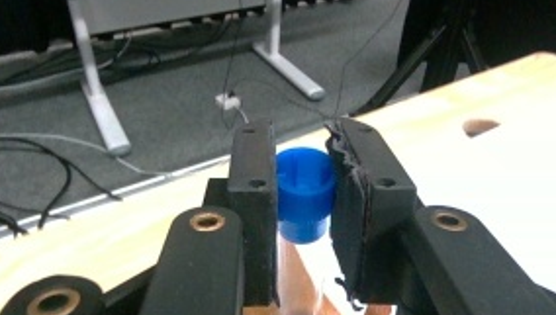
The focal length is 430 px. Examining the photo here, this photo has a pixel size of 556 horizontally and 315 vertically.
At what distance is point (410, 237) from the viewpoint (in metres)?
0.073

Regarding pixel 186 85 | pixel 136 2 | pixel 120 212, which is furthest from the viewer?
pixel 186 85

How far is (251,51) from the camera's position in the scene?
6.326ft

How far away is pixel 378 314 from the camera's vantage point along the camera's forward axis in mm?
173

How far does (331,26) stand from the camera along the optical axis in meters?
2.203

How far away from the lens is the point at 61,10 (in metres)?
1.790

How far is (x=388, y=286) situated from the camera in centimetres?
8.1

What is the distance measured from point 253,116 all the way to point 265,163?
142.9 cm

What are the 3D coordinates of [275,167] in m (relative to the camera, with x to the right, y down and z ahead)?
(-0.001, 0.002, 0.087)

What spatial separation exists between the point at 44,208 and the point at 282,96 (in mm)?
894

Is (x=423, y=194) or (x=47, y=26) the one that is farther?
(x=47, y=26)

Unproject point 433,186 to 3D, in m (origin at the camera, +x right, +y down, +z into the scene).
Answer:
(0.120, 0.022, 0.334)

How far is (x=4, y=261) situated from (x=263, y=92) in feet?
4.592

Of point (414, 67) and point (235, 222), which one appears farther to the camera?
point (414, 67)

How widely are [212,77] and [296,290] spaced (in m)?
1.699

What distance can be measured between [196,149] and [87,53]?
0.526m

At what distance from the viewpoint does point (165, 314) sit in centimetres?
5.2

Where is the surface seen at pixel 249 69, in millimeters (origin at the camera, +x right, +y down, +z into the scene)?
(-122, -375, 1790)

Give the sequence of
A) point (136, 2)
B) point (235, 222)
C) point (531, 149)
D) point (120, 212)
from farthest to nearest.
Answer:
point (136, 2) → point (531, 149) → point (120, 212) → point (235, 222)

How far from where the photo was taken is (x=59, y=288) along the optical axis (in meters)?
0.059

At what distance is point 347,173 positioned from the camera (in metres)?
0.085

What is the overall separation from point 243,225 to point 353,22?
7.620 ft
